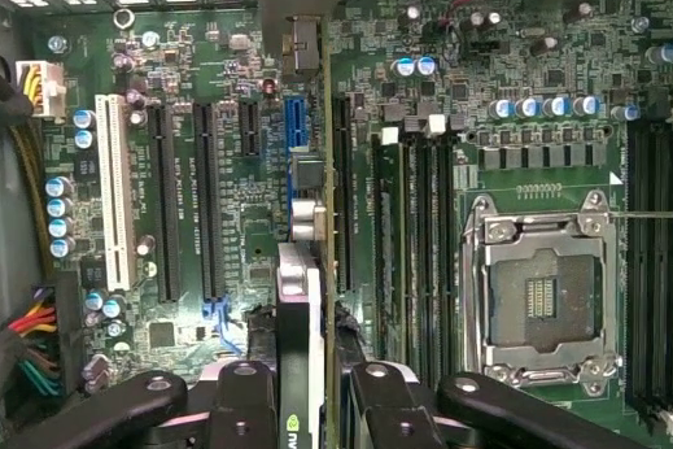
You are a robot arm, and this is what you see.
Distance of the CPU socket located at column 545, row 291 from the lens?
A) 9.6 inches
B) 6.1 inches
A
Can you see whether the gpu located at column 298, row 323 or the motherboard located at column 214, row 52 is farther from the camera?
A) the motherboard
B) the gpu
A
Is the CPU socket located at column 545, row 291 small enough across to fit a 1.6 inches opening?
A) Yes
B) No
B
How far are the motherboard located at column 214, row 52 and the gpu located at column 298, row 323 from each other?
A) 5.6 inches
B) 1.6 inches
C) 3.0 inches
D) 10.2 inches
A
